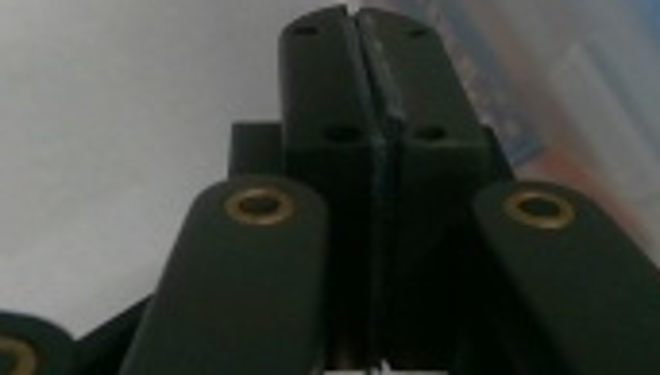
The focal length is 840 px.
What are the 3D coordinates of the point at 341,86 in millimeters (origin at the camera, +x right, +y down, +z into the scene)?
(1, -12, 95)

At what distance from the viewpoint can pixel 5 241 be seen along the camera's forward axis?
0.126 m

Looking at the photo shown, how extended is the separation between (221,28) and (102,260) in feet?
0.145

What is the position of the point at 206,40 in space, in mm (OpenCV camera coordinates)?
(-21, -25, 142)

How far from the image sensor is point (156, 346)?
0.062m

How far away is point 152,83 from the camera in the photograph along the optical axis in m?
0.138

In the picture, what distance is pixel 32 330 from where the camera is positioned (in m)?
0.066

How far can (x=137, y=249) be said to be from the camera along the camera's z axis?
133mm

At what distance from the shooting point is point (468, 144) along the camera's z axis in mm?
84

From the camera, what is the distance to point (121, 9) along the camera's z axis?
139mm

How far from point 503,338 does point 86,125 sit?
84mm

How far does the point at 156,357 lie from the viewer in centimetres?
6.1

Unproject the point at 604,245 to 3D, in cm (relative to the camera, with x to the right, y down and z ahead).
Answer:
(2.3, 0.5, 7.4)

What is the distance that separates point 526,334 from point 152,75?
0.290 ft

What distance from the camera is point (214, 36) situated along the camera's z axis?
0.142 m
